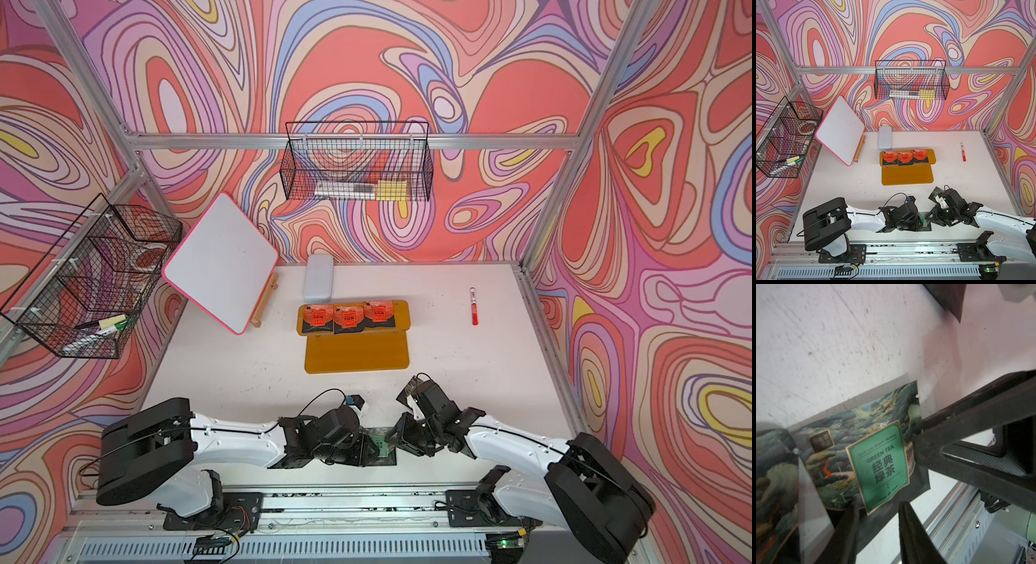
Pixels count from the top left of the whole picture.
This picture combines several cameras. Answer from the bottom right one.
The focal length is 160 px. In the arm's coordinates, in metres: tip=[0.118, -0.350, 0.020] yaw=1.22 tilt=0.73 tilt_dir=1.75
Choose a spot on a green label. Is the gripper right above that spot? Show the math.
Green label: at (879, 473)
Going straight down, the gripper lands at: (870, 503)
Error right in the picture ≈ 0.005 m
Error up in the picture ≈ 0.018 m
Picture right, in the arm's axes = (cos(yaw), sin(yaw)) = (cos(1.22), sin(1.22)) = (0.344, 0.939)
Picture up, in the arm's axes = (-sin(yaw), cos(yaw)) = (-0.939, 0.344)
Move = error right × picture right + error up × picture up = 0.005 × (0.344, 0.939) + 0.018 × (-0.939, 0.344) = (-0.015, 0.011) m
Target = tip + move = (0.118, -0.350) + (-0.015, 0.011) = (0.103, -0.339) m
Length of the move = √((-0.015)² + 0.011²) = 0.019 m
Lined up (within 0.02 m)? 0.019 < 0.02, so yes
